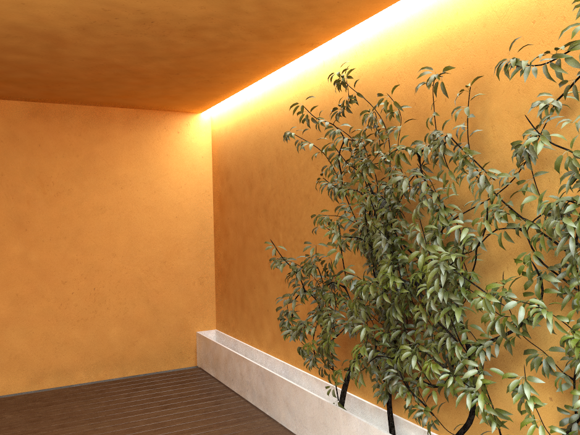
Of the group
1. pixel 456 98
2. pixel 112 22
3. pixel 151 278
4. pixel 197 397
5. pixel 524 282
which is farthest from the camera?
pixel 151 278

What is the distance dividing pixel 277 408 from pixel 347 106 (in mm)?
2575

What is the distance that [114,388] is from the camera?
18.5 ft

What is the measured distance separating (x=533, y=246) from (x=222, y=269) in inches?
167

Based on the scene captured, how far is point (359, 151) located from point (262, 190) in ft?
6.24

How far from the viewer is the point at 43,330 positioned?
18.7 feet

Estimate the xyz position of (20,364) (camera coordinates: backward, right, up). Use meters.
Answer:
(-5.60, -2.76, -1.50)

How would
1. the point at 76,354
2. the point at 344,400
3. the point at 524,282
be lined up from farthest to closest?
the point at 76,354 → the point at 344,400 → the point at 524,282

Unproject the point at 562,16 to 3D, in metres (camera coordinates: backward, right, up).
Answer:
(-2.49, 1.24, 0.91)

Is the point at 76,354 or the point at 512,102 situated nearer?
the point at 512,102

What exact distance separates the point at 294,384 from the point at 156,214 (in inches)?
112

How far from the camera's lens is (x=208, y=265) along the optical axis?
6567mm

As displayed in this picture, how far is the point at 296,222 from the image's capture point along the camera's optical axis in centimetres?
477

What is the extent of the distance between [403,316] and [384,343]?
0.71 ft

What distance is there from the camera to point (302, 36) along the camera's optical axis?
12.7 feet

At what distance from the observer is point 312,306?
455cm

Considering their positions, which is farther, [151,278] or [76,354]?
[151,278]

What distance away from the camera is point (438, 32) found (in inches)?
126

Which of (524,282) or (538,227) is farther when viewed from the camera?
(524,282)

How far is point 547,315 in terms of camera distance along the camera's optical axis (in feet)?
7.39

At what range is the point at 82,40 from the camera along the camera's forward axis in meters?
3.83

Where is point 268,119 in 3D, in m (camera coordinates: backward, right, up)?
(-5.21, -0.21, 0.93)

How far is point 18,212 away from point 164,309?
189 cm
